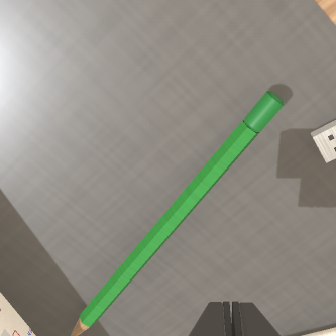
> Please report the distance between the lens and the pencil at x=181, y=207. Tell me briefly.
The range from the camera to the pencil at x=181, y=207 is 18.7 centimeters.
> Need depth of the spot at pixel x=57, y=205 from the camera. Tell me briefly.
The camera sees the spot at pixel x=57, y=205 at a depth of 19.9 centimeters.
> What's the camera depth reading for the spot at pixel x=196, y=20? Tell me briefly.
The camera is separated from the spot at pixel x=196, y=20 by 16.4 centimeters.
